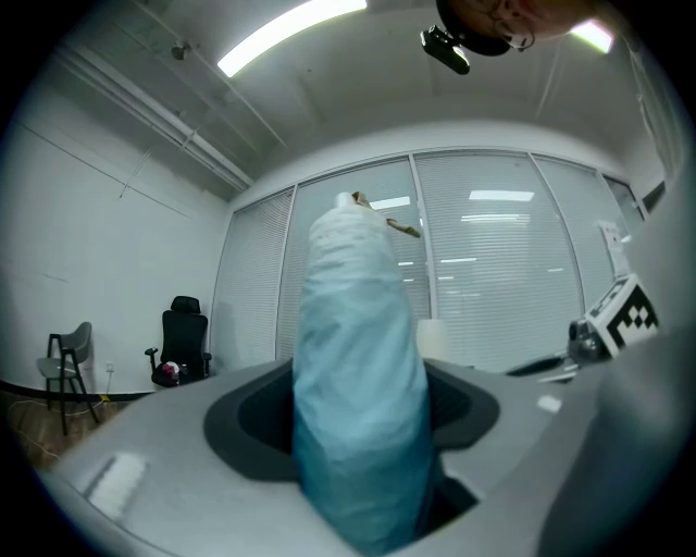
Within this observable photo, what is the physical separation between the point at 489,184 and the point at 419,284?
0.928m

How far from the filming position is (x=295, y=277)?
121.2 cm

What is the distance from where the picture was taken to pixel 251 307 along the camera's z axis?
4.287ft

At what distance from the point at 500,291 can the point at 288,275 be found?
1425 millimetres

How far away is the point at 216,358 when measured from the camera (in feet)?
4.462

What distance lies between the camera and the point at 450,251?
88.2 cm

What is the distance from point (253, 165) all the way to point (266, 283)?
2059 millimetres

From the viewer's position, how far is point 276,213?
1.496m

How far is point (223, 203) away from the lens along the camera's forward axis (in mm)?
1894

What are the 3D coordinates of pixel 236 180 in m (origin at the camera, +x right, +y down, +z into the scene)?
(-1.505, -1.281, 1.718)

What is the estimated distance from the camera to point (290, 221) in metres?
1.389

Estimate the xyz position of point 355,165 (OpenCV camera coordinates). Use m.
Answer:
(0.037, -0.974, 1.275)

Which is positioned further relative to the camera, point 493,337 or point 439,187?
point 439,187

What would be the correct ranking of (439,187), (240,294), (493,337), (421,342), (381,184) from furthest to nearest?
(240,294) > (381,184) > (439,187) > (493,337) > (421,342)

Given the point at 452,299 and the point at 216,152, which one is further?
the point at 216,152

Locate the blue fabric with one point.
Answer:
[358, 403]

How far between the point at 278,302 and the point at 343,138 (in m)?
1.781

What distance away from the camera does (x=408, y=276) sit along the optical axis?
0.937 meters
